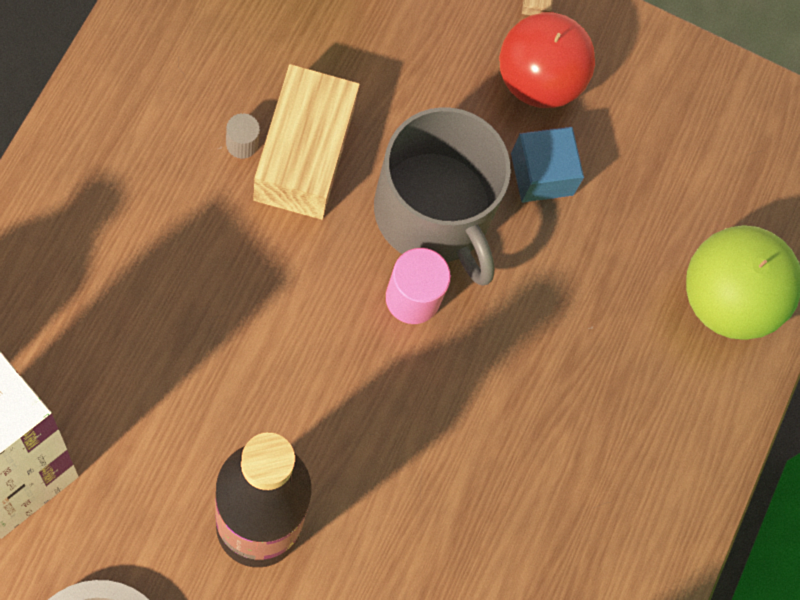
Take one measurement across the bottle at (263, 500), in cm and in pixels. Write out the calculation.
Actual size ≈ 5.8 cm
Edge pixels: (216, 500), (309, 500)
Apparent size = 309 − 216 = 93 px
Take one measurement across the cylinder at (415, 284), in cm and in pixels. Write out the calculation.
Actual size ≈ 4.0 cm
Edge pixels: (391, 277), (444, 294)
Apparent size = √((444 − 391)² + (294 − 277)²) = 56 px
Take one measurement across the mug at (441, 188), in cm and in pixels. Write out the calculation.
Actual size ≈ 10.3 cm
Edge pixels: (432, 249), (454, 108)
Apparent size = √((454 − 432)² + (249 − 108)²) = 143 px
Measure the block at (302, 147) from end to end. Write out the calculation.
Actual size ≈ 10.4 cm
Edge pixels: (285, 208), (324, 74)
Apparent size = √((324 − 285)² + (208 − 74)²) = 140 px
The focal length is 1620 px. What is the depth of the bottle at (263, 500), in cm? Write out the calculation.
Depth = focal length × actual size ÷ apparent size = 1620 × 5.8 ÷ 93 = 101.0 cm
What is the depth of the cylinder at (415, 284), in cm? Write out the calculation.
Depth = focal length × actual size ÷ apparent size = 1620 × 4.0 ÷ 56 = 115.7 cm
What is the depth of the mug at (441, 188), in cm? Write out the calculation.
Depth = focal length × actual size ÷ apparent size = 1620 × 10.3 ÷ 143 = 116.7 cm
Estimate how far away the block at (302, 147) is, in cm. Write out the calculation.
Depth = focal length × actual size ÷ apparent size = 1620 × 10.4 ÷ 140 = 120.3 cm
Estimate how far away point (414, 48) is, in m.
1.268
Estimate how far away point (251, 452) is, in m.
0.925
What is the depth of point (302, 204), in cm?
119.8
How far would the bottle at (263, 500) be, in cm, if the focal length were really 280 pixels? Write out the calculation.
Depth = focal length × actual size ÷ apparent size = 280 × 5.8 ÷ 93 = 17.5 cm
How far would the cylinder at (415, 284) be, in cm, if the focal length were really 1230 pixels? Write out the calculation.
Depth = focal length × actual size ÷ apparent size = 1230 × 4.0 ÷ 56 = 87.9 cm
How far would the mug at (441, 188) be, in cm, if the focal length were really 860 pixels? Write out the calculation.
Depth = focal length × actual size ÷ apparent size = 860 × 10.3 ÷ 143 = 61.9 cm
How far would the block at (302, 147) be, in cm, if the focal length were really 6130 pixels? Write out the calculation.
Depth = focal length × actual size ÷ apparent size = 6130 × 10.4 ÷ 140 = 455.4 cm
